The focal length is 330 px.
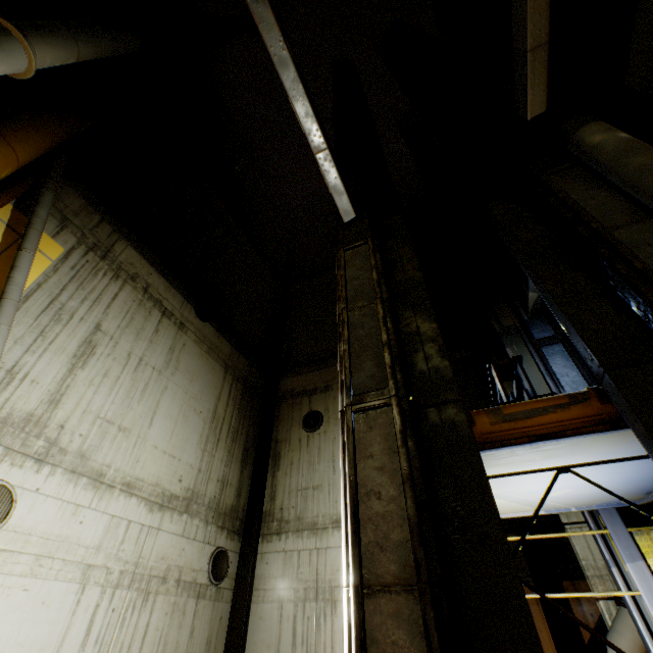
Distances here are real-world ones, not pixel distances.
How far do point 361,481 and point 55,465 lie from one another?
6152 millimetres

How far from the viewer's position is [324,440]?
1095cm

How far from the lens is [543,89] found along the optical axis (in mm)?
4535

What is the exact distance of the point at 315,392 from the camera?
1242 centimetres

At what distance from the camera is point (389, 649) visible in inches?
85.7

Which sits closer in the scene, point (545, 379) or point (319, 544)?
point (545, 379)

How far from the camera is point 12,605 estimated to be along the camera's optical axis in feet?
16.2

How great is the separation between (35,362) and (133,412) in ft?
7.36

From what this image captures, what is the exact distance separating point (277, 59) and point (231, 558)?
11318 mm

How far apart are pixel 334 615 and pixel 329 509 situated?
90.7 inches

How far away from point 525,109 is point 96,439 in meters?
9.62

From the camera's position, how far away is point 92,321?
7.36m

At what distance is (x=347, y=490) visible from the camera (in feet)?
9.53

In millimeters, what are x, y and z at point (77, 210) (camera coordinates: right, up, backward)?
(-5942, 2759, -7777)

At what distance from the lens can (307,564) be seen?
28.7 ft

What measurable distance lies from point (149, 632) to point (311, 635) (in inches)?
142

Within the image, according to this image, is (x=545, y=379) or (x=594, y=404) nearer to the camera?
(x=594, y=404)

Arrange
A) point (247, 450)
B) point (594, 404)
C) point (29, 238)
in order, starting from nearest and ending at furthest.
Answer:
point (594, 404), point (29, 238), point (247, 450)

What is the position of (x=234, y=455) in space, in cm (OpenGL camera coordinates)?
(-296, -414, -1046)

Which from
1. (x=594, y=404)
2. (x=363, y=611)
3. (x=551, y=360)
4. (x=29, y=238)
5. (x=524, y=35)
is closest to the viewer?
(x=363, y=611)

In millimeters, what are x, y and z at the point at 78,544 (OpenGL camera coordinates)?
(-4512, -3956, -5930)

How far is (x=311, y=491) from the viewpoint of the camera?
10008 mm
